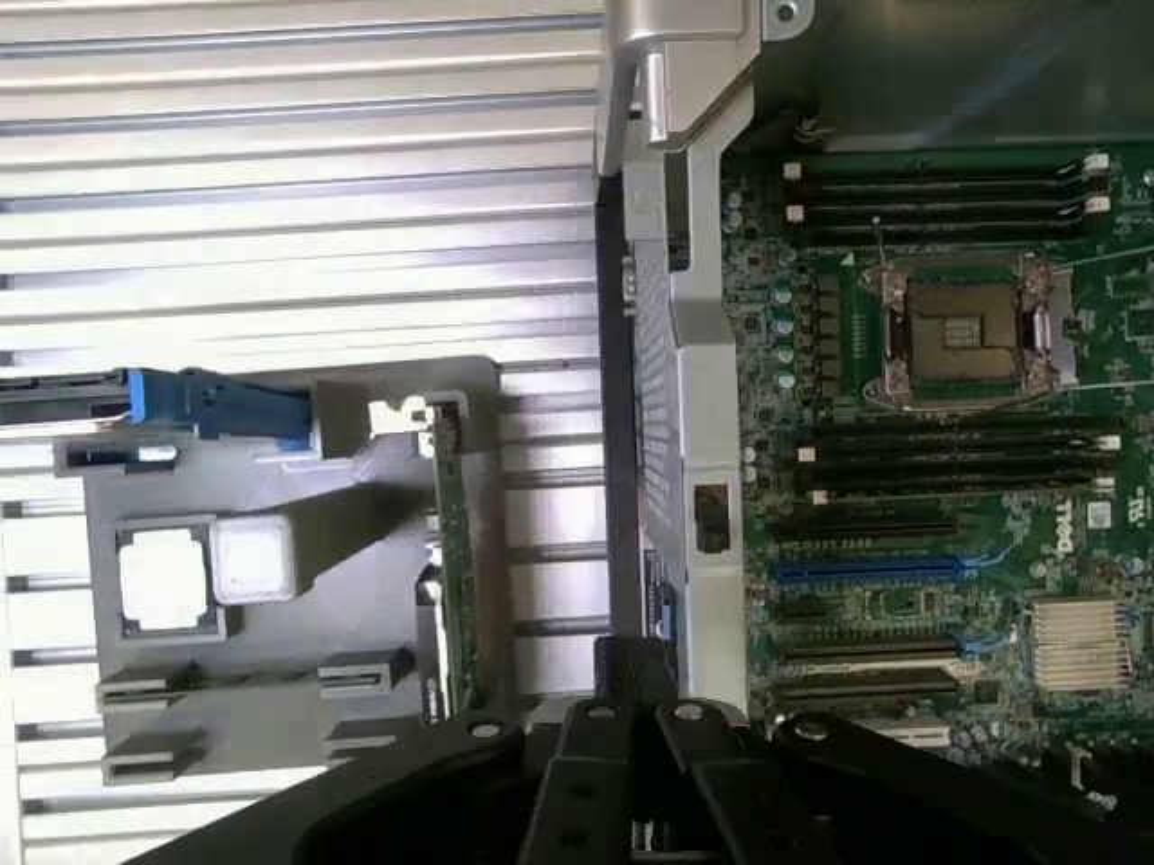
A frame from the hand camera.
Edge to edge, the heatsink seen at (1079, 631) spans 5 centimeters.
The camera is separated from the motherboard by 35 centimeters.
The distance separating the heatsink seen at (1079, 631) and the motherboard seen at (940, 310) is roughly 17 centimeters.
